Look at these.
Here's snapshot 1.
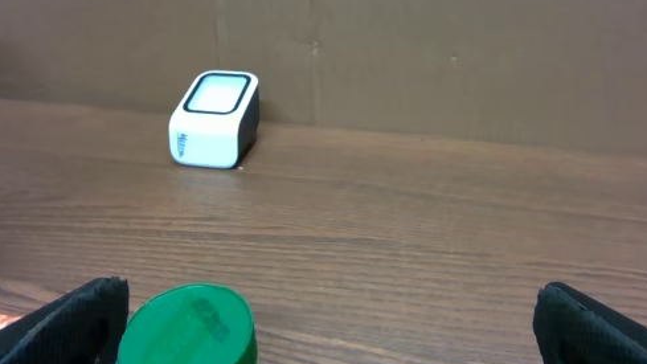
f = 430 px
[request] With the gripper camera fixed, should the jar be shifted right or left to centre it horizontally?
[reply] right
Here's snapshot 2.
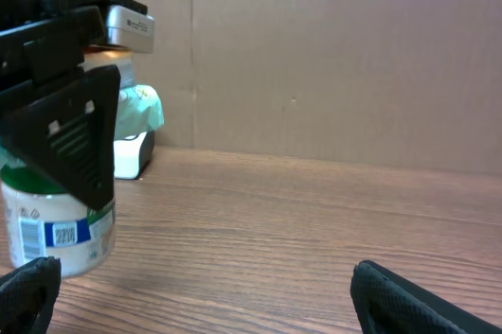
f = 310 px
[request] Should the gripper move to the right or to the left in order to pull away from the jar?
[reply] right
